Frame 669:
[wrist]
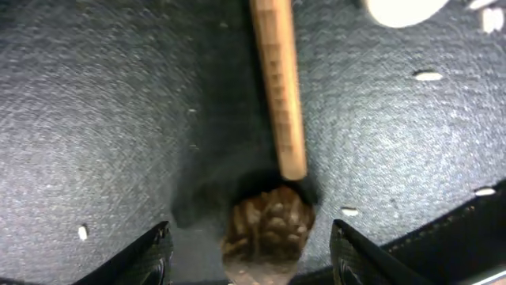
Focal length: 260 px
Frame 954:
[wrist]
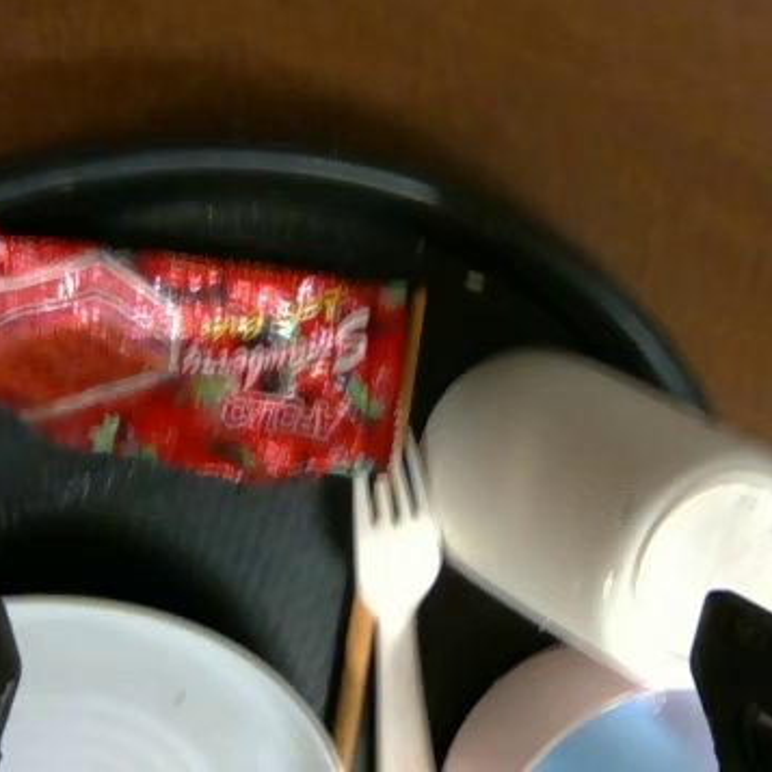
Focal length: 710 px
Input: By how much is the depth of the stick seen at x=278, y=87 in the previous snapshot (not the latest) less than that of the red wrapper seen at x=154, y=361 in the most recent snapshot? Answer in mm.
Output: 111 mm
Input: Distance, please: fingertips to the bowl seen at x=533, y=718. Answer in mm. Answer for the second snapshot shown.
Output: Approx. 137 mm
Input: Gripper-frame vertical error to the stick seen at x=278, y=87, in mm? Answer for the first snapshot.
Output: Up by 56 mm
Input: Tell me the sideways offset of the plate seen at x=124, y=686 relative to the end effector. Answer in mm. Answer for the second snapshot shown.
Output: Left by 66 mm
